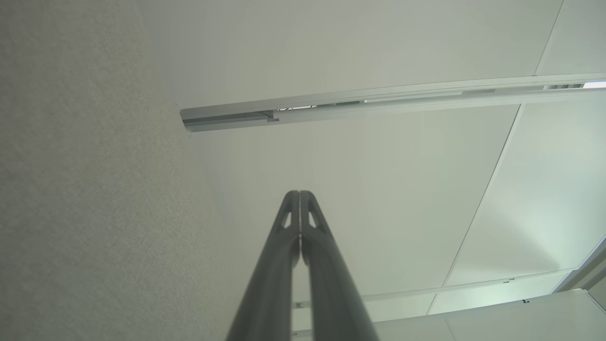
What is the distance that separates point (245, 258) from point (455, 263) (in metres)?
0.987

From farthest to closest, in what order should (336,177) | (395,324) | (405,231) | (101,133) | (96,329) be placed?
1. (395,324)
2. (405,231)
3. (336,177)
4. (101,133)
5. (96,329)

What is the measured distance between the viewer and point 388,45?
22.56 inches

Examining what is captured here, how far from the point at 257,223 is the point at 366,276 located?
61.5 cm

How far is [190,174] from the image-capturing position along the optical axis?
360 mm

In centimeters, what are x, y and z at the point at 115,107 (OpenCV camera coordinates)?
(-17.8, -7.0, 21.3)

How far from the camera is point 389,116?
2.283ft

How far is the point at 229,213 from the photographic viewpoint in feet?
2.766

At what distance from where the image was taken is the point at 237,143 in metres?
0.701

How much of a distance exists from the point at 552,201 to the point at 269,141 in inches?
46.69

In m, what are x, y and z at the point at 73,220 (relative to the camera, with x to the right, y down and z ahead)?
(-0.162, 0.028, 0.156)

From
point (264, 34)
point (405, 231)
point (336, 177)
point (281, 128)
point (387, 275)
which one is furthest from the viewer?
point (387, 275)

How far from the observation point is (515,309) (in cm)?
133.1

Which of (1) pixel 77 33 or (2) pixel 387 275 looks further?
(2) pixel 387 275

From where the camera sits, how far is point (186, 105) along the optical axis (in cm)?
61.3

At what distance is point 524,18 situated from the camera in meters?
0.552

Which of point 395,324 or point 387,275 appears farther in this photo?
point 395,324

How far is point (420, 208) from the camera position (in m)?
0.905

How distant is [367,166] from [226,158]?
46.2 cm

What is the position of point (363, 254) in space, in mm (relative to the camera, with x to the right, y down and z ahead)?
(263, 326, 1026)

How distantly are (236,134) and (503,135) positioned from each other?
0.870m

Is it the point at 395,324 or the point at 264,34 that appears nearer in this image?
the point at 264,34

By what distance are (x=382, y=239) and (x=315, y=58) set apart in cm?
75.2
